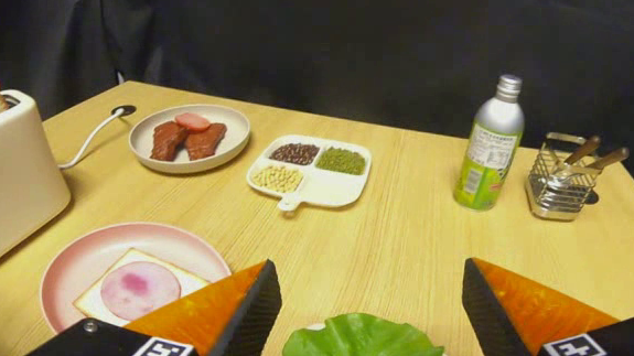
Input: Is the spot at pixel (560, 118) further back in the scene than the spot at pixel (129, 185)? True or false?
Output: True
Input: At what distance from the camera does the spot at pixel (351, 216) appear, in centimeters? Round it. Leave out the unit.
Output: 44
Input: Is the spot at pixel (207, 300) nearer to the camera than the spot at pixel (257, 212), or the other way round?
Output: spot at pixel (207, 300)
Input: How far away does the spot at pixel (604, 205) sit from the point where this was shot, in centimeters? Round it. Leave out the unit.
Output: 40
